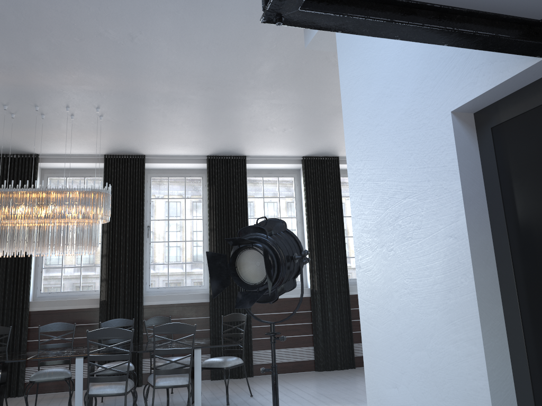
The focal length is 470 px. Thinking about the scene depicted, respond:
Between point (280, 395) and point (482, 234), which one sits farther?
point (280, 395)

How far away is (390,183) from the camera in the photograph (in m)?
2.38

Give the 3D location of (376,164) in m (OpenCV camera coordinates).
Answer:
(0.56, -0.11, 2.52)

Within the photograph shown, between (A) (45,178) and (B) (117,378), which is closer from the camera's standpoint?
(B) (117,378)

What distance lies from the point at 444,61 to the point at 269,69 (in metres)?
2.75

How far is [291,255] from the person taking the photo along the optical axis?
2219mm

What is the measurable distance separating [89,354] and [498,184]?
4.04m

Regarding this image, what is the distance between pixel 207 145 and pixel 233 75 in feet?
7.46

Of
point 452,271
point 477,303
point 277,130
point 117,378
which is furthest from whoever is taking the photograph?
point 277,130

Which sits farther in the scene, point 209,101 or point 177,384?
point 209,101

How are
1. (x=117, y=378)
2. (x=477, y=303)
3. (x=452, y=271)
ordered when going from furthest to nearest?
(x=117, y=378), (x=452, y=271), (x=477, y=303)

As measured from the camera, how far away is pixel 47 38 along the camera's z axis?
12.6 feet

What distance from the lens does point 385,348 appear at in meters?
2.40

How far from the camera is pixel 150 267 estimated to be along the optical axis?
719 centimetres

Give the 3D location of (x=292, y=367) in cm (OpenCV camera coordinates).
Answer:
(32, 271, 694)

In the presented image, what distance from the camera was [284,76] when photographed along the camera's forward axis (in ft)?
15.5

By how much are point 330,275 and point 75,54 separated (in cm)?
485

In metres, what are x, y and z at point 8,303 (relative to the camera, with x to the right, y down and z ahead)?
(-3.57, 1.62, 6.37)

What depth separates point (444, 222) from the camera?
197cm

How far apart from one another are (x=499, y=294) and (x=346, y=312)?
222 inches

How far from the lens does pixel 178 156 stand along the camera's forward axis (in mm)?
7247

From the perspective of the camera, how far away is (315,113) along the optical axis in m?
5.77

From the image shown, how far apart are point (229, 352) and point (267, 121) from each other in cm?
290
